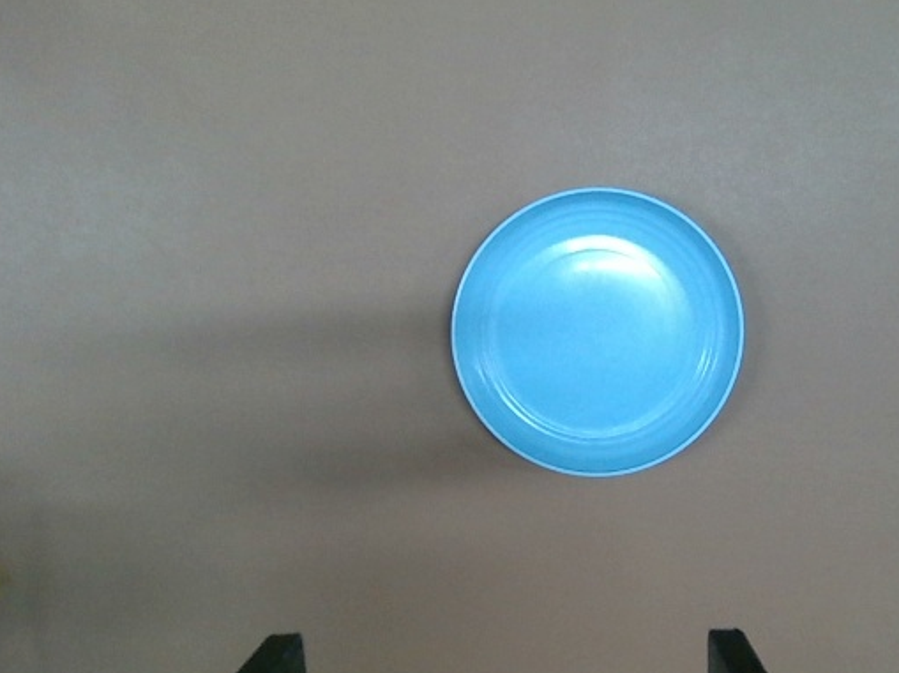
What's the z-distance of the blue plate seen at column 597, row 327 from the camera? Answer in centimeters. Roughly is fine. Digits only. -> 48
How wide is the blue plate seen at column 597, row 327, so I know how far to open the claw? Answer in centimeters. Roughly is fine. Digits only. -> 20
